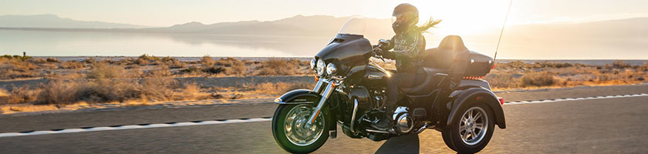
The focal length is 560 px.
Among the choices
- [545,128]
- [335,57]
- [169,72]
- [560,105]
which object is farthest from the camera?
[169,72]

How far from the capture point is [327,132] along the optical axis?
5844mm

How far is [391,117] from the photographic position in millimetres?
5836

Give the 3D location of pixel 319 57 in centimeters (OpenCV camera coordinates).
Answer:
(-4, -19, 543)

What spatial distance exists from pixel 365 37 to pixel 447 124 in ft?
4.40

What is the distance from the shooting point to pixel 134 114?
8.60 metres

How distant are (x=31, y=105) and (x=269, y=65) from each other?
24.9 meters

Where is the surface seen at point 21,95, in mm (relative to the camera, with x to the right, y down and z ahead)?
(-7546, 452, 13875)

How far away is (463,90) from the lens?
6301 millimetres

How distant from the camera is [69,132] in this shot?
6.92 metres

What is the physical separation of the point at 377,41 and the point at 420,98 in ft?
2.66

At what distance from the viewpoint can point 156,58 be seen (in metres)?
50.6

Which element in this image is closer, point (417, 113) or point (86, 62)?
point (417, 113)

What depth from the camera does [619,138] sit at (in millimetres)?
7145

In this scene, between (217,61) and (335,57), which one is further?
(217,61)

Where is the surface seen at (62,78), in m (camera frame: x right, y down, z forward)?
(-8.96, 0.07, 19.11)

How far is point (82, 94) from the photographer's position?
12.9 m

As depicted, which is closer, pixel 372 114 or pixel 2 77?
pixel 372 114

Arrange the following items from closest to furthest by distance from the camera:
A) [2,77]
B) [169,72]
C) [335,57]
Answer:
[335,57]
[2,77]
[169,72]

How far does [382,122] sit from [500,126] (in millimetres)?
1685

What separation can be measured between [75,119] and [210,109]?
2152mm

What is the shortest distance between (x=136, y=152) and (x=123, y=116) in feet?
9.04

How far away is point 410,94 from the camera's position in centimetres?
604
